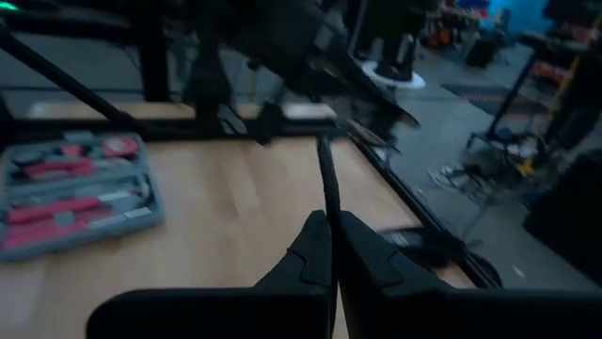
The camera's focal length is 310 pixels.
**Question:** Please report the distance between the lens and the surface at (x=306, y=93). (in cm)
**Answer:** 28.8 centimetres

**Question:** Please tell me the depth of the surface at (x=489, y=185) as seen from the camera. (in cm)
**Answer:** 239.2 centimetres

**Question:** How far do you reckon the surface at (x=306, y=93) is from the surface at (x=375, y=109)? (in cm)
**Answer:** 7.1 centimetres

